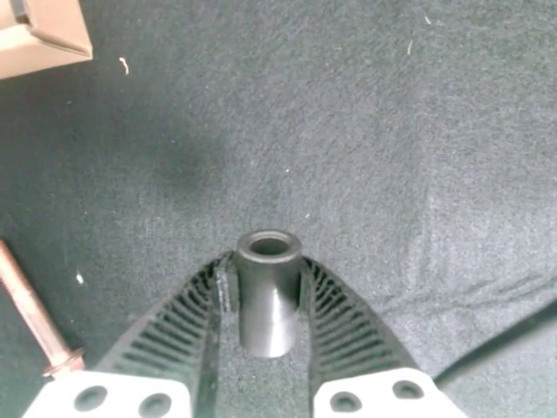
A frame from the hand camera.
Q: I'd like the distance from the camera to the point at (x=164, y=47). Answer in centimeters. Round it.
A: 18 cm.
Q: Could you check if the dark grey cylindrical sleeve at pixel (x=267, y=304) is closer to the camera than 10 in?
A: Yes.
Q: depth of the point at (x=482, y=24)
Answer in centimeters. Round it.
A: 17 cm.
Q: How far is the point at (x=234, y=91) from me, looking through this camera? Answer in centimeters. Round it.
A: 18 cm.
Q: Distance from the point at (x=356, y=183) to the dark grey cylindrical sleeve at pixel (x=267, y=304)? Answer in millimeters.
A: 90 mm.
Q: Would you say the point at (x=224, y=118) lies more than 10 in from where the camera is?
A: No.
